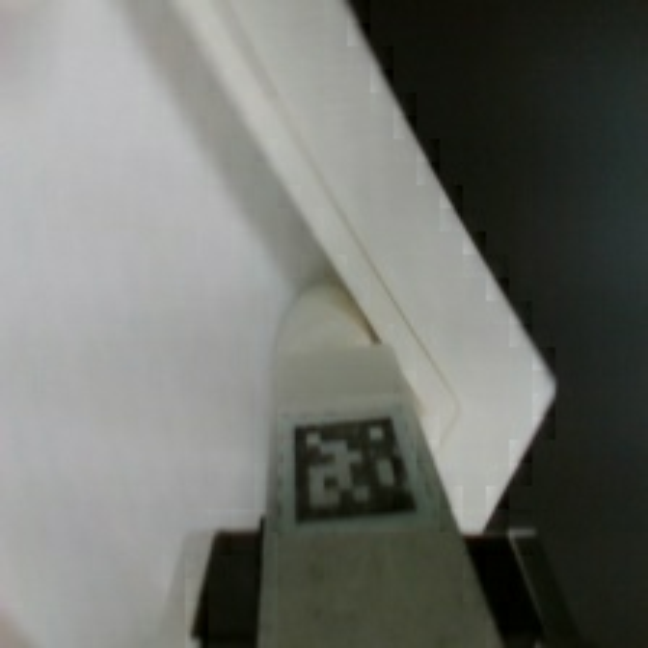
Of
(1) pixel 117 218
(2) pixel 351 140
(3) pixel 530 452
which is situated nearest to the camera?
(2) pixel 351 140

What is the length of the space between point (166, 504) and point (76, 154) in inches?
2.62

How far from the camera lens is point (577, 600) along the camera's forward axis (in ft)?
0.572

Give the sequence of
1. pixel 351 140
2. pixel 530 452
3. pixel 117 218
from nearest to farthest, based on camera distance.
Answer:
pixel 351 140
pixel 117 218
pixel 530 452

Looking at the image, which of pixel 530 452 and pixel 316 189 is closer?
pixel 316 189

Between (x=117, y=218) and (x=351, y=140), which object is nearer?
(x=351, y=140)

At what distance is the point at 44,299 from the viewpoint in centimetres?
13.7

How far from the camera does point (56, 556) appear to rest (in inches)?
5.88

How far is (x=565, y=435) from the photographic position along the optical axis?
6.44 inches

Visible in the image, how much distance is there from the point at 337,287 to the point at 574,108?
0.271ft

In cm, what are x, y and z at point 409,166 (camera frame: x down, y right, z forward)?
(-2.2, 2.1, 11.7)

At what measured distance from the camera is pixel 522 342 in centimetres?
12.7

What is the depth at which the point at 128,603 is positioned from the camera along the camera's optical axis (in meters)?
0.154

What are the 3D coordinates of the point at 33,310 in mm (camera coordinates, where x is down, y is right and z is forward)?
(-1, -88, 137)

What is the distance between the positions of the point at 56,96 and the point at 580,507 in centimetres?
18.9

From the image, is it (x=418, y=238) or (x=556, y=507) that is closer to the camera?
(x=418, y=238)

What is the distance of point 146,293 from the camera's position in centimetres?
14.0

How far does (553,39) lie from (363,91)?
2.79 inches

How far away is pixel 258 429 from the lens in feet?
0.491

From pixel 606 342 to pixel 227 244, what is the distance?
13.1 centimetres

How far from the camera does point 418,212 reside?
0.118 meters

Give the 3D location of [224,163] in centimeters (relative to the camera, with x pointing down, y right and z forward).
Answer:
(-2.6, -3.1, 13.6)

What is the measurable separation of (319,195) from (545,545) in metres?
0.118
